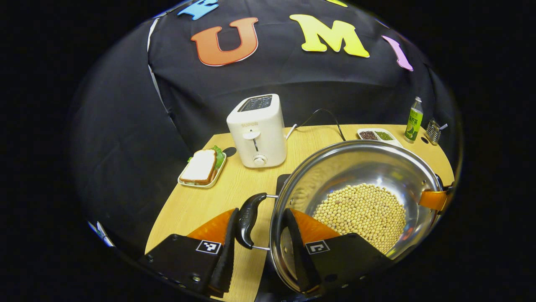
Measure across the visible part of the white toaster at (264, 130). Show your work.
Actual size ≈ 11.4 cm
Edge pixels: (232, 137), (283, 127)
Size in the image = √((283 − 232)² + (137 − 127)²) = 52 px
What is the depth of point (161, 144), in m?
0.482
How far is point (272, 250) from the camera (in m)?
0.086
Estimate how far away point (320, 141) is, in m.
0.396
